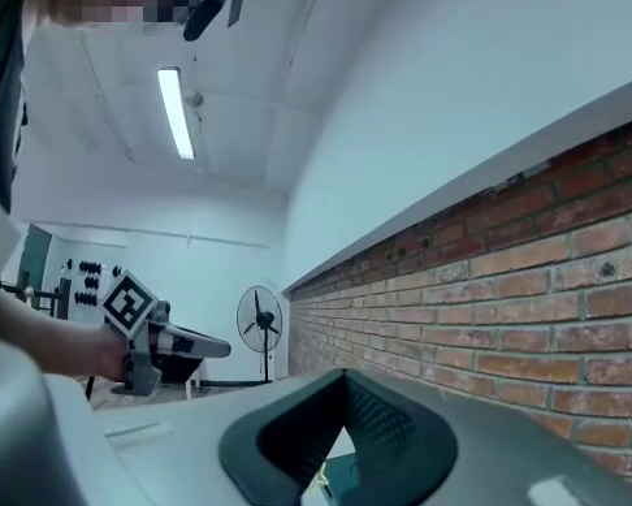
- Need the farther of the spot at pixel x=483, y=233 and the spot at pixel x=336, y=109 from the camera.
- The spot at pixel x=336, y=109
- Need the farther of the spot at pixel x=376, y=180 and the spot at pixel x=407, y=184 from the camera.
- The spot at pixel x=376, y=180
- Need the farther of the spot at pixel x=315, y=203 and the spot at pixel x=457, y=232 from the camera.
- The spot at pixel x=315, y=203
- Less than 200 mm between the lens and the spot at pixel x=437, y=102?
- No
